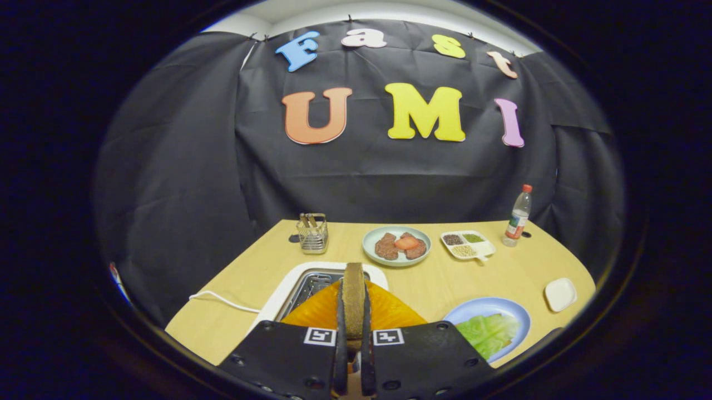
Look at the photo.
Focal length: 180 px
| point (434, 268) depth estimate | 0.413 metres. |
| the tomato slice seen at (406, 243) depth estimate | 0.511 metres. |
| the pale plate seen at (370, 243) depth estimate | 0.538 metres. |
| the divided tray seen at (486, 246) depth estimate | 0.447 metres. |
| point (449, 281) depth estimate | 0.352 metres. |
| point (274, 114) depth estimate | 0.684 metres. |
